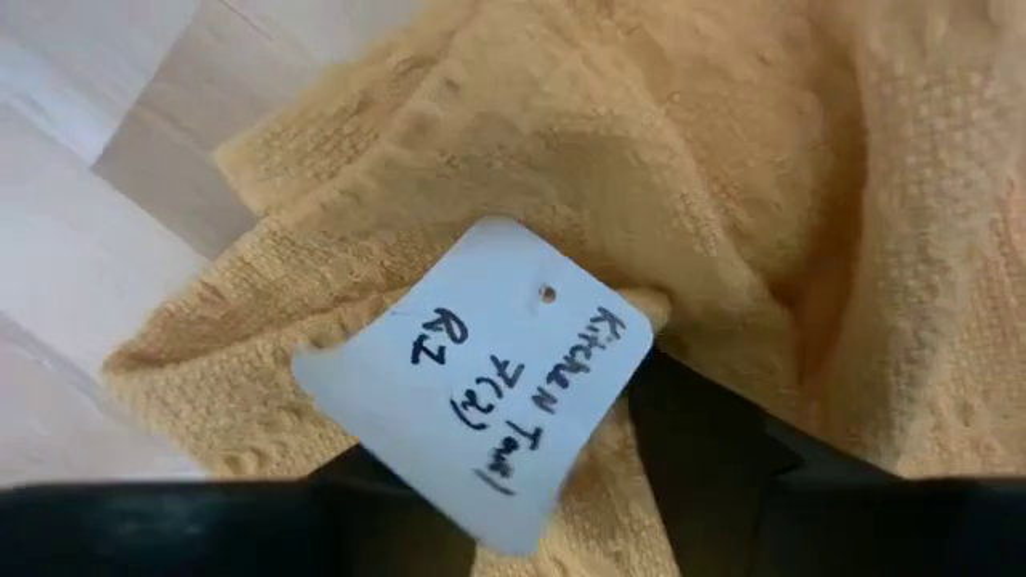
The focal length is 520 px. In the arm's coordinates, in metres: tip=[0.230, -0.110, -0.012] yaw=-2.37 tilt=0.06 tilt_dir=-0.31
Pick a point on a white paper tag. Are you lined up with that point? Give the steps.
White paper tag: at (483, 377)
Spot straight below the gripper: (561, 376)
Error right in the picture: about -0.014 m
Error up in the picture: about 0.013 m
Picture right, in the arm's axes = (cos(yaw), sin(yaw)) = (cos(-2.37), sin(-2.37)) = (-0.717, -0.697)
Picture up, in the arm's axes = (-sin(yaw), cos(yaw)) = (0.697, -0.717)
Move = error right * picture right + error up * picture up = -0.014 * (-0.717, -0.697) + 0.013 * (0.697, -0.717) = (0.019, 0.000) m
Target = tip + move = (0.230, -0.110) + (0.019, 0.000) = (0.249, -0.110) m
Length of the move = sqrt(0.019^2 + 0.000^2) = 0.019 m
Lined up (within 0.02 m)? 0.019 < 0.02, so yes
